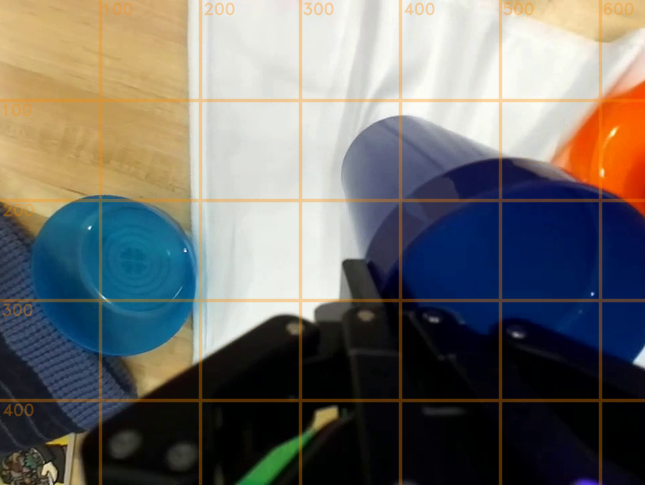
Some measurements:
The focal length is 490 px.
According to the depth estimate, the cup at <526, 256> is 7.7 inches from the camera.
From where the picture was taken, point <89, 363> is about 14.2 inches away.
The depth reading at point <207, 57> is 13.5 inches.
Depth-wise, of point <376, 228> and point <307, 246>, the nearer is point <376, 228>.
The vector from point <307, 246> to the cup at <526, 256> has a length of 8.1 inches.
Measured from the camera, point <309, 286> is 15.3 inches away.
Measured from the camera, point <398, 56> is 13.3 inches away.
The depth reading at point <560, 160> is 14.2 inches.
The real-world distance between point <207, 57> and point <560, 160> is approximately 10.2 inches.
